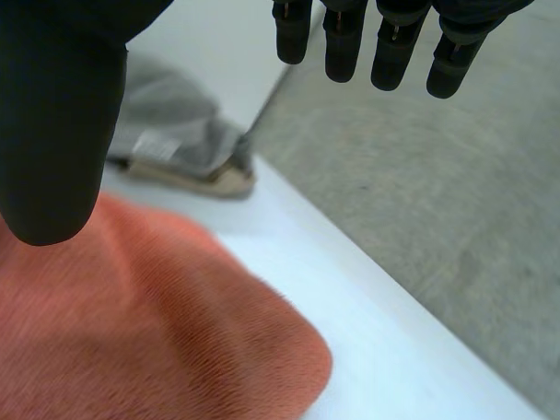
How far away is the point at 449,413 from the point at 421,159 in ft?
1.45

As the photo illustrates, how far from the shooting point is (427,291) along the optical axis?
64.4 centimetres

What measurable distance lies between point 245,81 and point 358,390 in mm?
735

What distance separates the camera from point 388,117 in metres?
0.73

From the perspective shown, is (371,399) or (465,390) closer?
(371,399)

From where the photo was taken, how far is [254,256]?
1.365 ft

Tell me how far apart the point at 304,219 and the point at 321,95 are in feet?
1.09

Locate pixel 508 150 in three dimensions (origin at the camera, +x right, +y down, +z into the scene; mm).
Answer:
(374, -97, 593)

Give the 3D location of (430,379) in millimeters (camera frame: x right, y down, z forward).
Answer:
(171, 192, 412)

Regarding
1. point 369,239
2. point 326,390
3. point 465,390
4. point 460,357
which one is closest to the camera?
point 326,390

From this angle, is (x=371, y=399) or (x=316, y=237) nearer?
(x=371, y=399)

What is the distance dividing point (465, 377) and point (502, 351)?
0.14m

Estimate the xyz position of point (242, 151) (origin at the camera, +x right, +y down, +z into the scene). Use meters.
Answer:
(-0.054, -0.085, 0.529)

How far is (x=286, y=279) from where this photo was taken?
414 mm

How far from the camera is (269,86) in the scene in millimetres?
901

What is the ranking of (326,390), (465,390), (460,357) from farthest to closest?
1. (460,357)
2. (465,390)
3. (326,390)

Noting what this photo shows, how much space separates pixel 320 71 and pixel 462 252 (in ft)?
1.66

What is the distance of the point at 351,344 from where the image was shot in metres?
0.37

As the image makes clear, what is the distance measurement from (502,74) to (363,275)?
0.41m

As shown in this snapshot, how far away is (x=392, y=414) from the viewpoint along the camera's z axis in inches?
12.33

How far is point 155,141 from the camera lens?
460mm

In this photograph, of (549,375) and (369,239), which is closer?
(549,375)

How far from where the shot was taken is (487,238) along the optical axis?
1.957 feet
